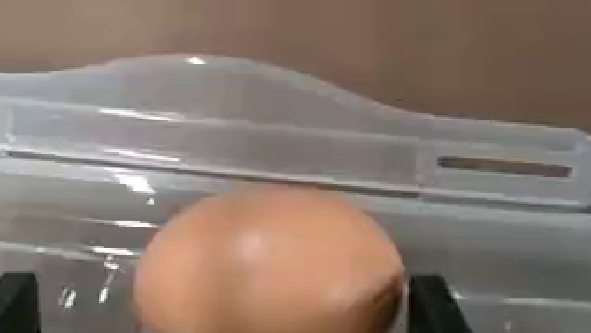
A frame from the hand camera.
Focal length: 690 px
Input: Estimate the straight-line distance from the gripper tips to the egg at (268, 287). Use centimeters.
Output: 2.6 cm
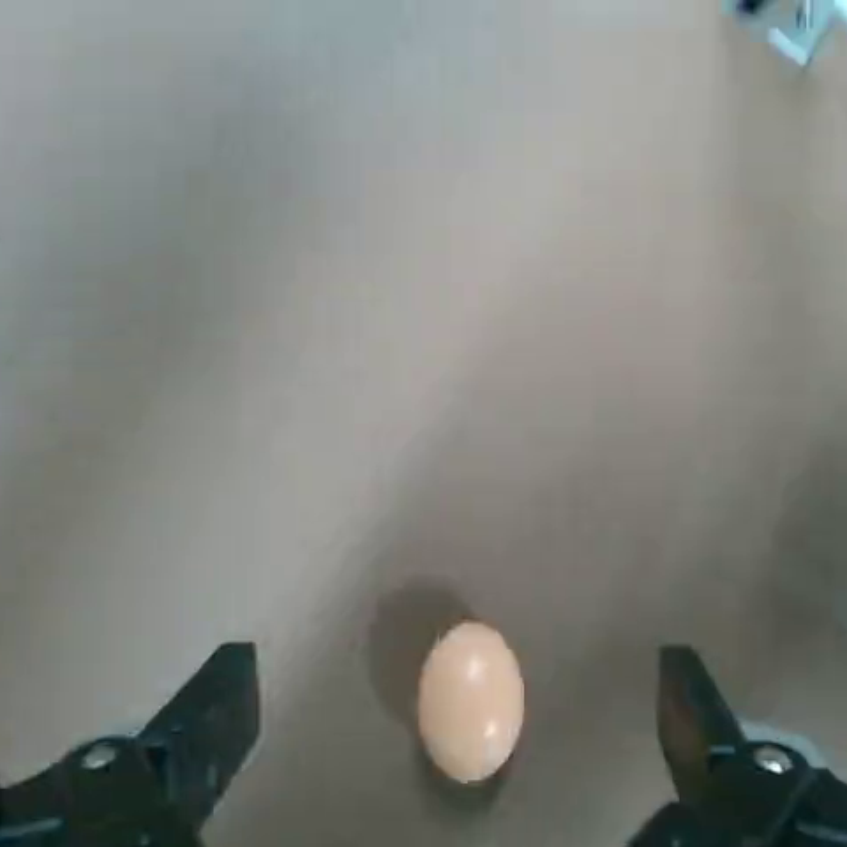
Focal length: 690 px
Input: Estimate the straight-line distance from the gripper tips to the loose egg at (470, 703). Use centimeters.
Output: 10.4 cm
